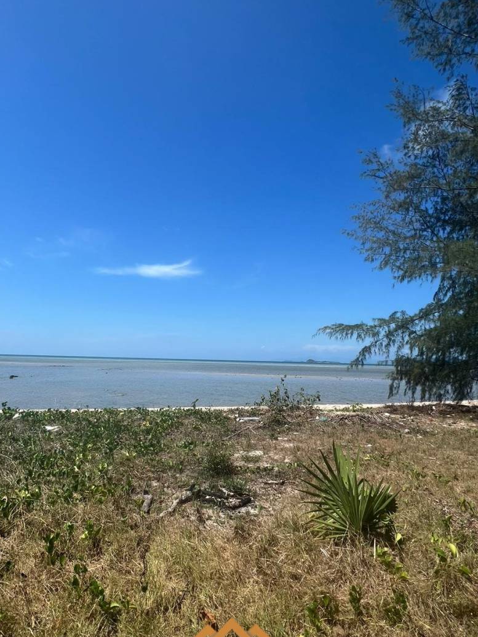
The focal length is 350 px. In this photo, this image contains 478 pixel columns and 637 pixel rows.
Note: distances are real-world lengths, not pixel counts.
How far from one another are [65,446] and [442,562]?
5511mm

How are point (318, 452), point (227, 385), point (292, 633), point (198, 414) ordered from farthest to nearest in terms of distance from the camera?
point (227, 385), point (198, 414), point (318, 452), point (292, 633)

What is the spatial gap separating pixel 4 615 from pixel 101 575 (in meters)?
0.65

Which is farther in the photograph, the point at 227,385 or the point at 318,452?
the point at 227,385

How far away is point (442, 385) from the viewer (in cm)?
1194

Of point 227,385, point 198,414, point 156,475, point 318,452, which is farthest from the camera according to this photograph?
point 227,385

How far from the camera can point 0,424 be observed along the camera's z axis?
7056 mm

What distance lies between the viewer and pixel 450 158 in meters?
12.6

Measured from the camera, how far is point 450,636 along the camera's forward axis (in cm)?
201

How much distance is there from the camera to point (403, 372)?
40.0 ft

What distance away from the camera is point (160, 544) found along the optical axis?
2.91 meters

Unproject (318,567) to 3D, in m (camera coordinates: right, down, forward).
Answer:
(0.63, 2.00, 2.64)

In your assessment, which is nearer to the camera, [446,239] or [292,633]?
[292,633]

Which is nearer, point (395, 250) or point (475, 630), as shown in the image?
point (475, 630)

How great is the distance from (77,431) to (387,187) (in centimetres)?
1300

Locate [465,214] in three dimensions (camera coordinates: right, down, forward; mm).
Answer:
(7941, -3581, 12637)

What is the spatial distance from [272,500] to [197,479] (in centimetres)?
117

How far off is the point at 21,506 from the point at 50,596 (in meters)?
1.50

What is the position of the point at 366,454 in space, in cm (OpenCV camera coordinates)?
(235, 256, 632)

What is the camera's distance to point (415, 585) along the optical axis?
2.40 meters

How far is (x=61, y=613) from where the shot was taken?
204 cm

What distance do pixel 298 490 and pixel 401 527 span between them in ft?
4.08

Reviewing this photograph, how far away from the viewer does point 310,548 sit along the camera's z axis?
9.62ft
